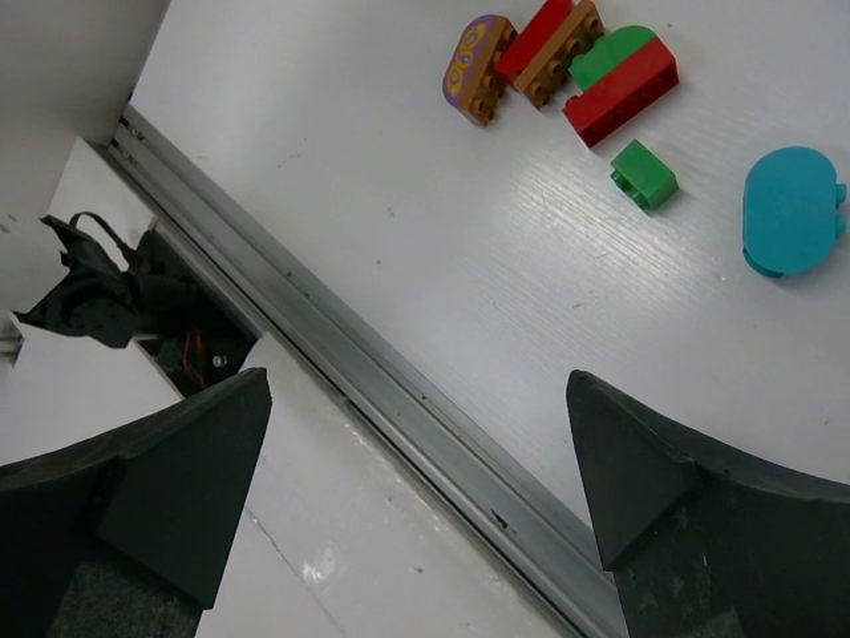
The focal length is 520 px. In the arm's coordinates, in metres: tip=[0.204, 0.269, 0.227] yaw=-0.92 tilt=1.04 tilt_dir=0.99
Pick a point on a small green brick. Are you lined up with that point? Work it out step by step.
Small green brick: at (644, 177)
Spot straight below the gripper: (595, 368)
Offset right in the image: about 0.039 m
Offset up in the image: about 0.107 m
Image right, in the arm's axes = (cos(yaw), sin(yaw)) = (cos(-0.92), sin(-0.92)) = (0.606, -0.796)
Image up, in the arm's axes = (-sin(yaw), cos(yaw)) = (0.796, 0.606)
Move = offset right * image right + offset up * image up = 0.039 * (0.606, -0.796) + 0.107 * (0.796, 0.606) = (0.109, 0.034) m
Goal = tip + move = (0.204, 0.269) + (0.109, 0.034) = (0.313, 0.303) m
Distance to move = sqrt(0.109^2 + 0.034^2) = 0.114 m
Lined up (within 0.02 m)? 0.114 >= 0.02, so no
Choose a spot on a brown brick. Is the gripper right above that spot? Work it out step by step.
Brown brick: at (570, 56)
Spot straight below the gripper: (595, 368)
Offset right in the image: about -0.004 m
Offset up in the image: about 0.196 m
Image right, in the arm's axes = (cos(yaw), sin(yaw)) = (cos(-0.92), sin(-0.92)) = (0.606, -0.796)
Image up, in the arm's axes = (-sin(yaw), cos(yaw)) = (0.796, 0.606)
Move = offset right * image right + offset up * image up = -0.004 * (0.606, -0.796) + 0.196 * (0.796, 0.606) = (0.154, 0.122) m
Goal = tip + move = (0.204, 0.269) + (0.154, 0.122) = (0.358, 0.391) m
Distance to move = sqrt(0.154^2 + 0.122^2) = 0.196 m
Lined up (within 0.02 m)? 0.196 >= 0.02, so no
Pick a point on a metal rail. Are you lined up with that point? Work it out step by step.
Metal rail: at (400, 386)
Spot straight below the gripper: (595, 368)
Offset right in the image: about -0.154 m
Offset up in the image: about -0.015 m
Image right, in the arm's axes = (cos(yaw), sin(yaw)) = (cos(-0.92), sin(-0.92)) = (0.606, -0.796)
Image up, in the arm's axes = (-sin(yaw), cos(yaw)) = (0.796, 0.606)
Move = offset right * image right + offset up * image up = -0.154 * (0.606, -0.796) + (-0.015) * (0.796, 0.606) = (-0.105, 0.113) m
Goal = tip + move = (0.204, 0.269) + (-0.105, 0.113) = (0.099, 0.382) m
Distance to move = sqrt((-0.105)^2 + 0.113^2) = 0.154 m
Lined up (within 0.02 m)? 0.154 >= 0.02, so no
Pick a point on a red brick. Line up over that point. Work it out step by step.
Red brick: at (545, 37)
Spot straight below the gripper: (595, 368)
Offset right in the image: about -0.016 m
Offset up in the image: about 0.205 m
Image right, in the arm's axes = (cos(yaw), sin(yaw)) = (cos(-0.92), sin(-0.92)) = (0.606, -0.796)
Image up, in the arm's axes = (-sin(yaw), cos(yaw)) = (0.796, 0.606)
Move = offset right * image right + offset up * image up = -0.016 * (0.606, -0.796) + 0.205 * (0.796, 0.606) = (0.153, 0.137) m
Goal = tip + move = (0.204, 0.269) + (0.153, 0.137) = (0.357, 0.406) m
Distance to move = sqrt(0.153^2 + 0.137^2) = 0.205 m
Lined up already (within 0.02 m)? 0.205 >= 0.02, so no
